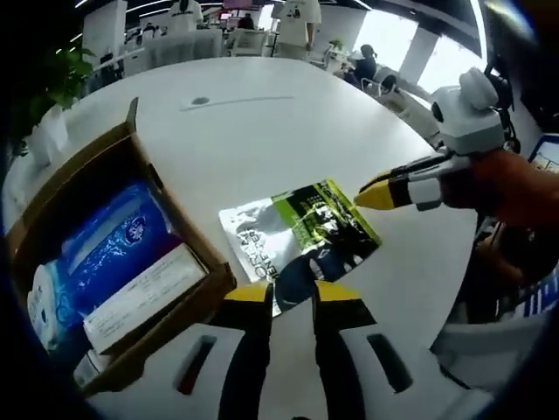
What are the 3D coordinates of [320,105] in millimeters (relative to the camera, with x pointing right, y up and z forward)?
(88, 255, 433)

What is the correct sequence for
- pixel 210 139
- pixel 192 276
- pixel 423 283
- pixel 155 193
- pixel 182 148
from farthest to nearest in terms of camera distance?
pixel 210 139, pixel 182 148, pixel 423 283, pixel 155 193, pixel 192 276

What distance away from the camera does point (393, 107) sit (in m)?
3.318

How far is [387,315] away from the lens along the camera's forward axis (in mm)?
156

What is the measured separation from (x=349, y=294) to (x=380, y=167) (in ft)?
0.944

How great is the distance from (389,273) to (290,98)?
436 millimetres

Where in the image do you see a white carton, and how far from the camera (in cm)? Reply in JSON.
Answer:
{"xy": [144, 293], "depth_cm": 7.6}

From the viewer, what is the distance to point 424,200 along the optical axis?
0.118m

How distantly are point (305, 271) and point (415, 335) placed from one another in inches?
6.71

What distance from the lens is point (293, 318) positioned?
14.4 centimetres

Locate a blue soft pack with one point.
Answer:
(113,236)

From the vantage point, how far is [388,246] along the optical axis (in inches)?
8.33

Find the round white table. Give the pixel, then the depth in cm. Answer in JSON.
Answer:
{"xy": [262, 131], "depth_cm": 30.0}

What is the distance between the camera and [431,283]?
18.8 centimetres

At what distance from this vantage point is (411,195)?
12.3 centimetres

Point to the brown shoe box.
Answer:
(61, 188)

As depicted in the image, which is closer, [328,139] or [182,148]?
[182,148]

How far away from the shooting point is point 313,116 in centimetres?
37.7

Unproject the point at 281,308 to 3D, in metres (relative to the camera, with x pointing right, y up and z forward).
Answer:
(-0.005, -0.094, 0.147)

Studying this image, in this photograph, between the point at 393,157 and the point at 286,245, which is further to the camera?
the point at 393,157

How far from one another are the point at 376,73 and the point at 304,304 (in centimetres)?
383.7
